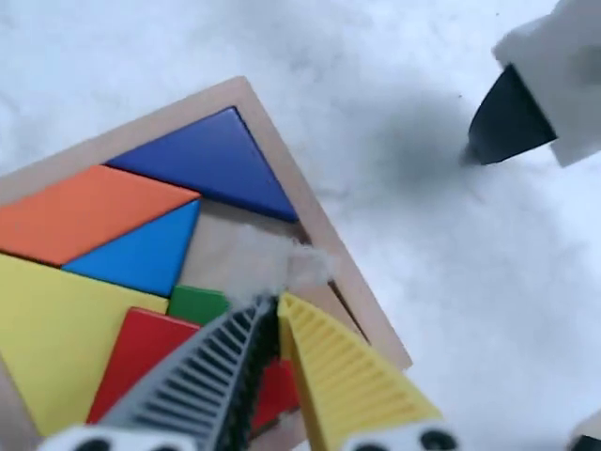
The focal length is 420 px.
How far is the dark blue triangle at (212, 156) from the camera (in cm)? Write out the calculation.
Physical span ≈ 3.4 cm
Endpoints: (201, 194), (229, 107)
Span in pixels = sqrt((229 - 201)^2 + (194 - 107)^2) = 91 px
Depth = focal length * physical span / span in pixels = 420 * 3.4 / 91 = 15.7 cm
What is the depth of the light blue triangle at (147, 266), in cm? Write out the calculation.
Physical span ≈ 2.3 cm
Endpoints: (130, 232), (162, 295)
Span in pixels = sqrt((162 - 130)^2 + (295 - 232)^2) = 71 px
Depth = focal length * physical span / span in pixels = 420 * 2.3 / 71 = 13.6 cm
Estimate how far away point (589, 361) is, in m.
0.165
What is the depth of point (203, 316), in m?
0.136
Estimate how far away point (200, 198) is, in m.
0.147
